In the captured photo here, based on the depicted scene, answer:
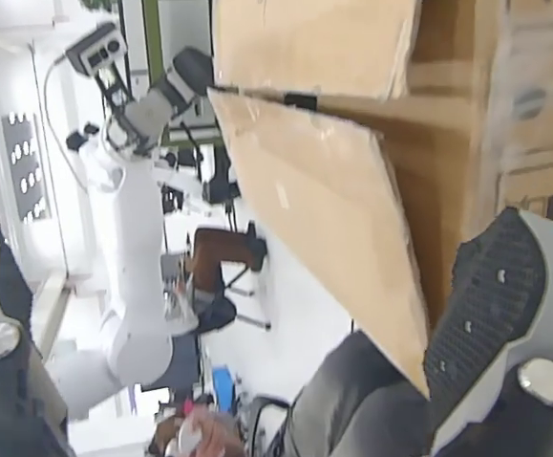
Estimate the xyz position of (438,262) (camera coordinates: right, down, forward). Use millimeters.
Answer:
(59, 13, 172)

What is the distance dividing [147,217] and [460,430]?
598 mm

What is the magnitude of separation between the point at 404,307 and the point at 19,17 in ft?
25.215

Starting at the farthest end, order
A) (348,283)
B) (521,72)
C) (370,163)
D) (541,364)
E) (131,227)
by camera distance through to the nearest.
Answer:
(131,227) > (348,283) > (370,163) > (521,72) > (541,364)

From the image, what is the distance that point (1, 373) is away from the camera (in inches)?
2.94

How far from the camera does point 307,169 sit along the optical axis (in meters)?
0.248

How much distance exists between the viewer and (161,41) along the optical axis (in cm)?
191.0

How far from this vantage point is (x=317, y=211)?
0.252m

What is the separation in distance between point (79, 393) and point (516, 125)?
26.26 inches

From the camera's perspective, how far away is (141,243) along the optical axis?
63.6 cm

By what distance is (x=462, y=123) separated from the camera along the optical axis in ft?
0.472

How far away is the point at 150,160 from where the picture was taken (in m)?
0.591

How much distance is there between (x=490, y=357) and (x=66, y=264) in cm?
752.9

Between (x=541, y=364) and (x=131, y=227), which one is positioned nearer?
(x=541, y=364)

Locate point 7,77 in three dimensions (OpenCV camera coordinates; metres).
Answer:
(-4.047, -2.234, 6.373)

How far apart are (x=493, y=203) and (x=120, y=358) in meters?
0.617

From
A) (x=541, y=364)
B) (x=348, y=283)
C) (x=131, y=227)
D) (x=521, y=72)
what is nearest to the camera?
(x=541, y=364)

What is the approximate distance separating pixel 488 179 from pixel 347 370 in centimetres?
91.6

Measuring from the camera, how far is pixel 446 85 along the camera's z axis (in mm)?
146

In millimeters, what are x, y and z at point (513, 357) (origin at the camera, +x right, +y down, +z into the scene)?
(37, 20, 74)

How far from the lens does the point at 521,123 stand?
0.145 m

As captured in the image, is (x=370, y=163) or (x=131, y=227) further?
(x=131, y=227)

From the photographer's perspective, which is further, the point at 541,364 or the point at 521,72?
the point at 521,72
